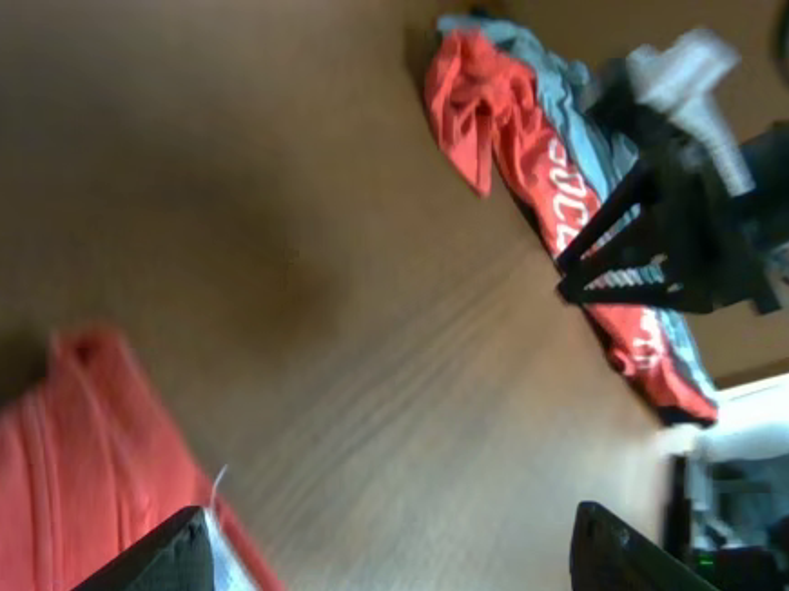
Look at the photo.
How far left or right of the fingertips is the red cloth at (33, 490)?
(1) left by 11.4 centimeters
(2) right by 11.4 centimeters
Answer: (1) left by 11.4 centimeters
By how much should the gripper move forward to bring its tips level with the red cloth at (33, 490)?
(1) 4.2 centimeters
(2) 2.4 centimeters
(3) 7.2 centimeters
(4) 12.4 centimeters
Answer: (3) 7.2 centimeters
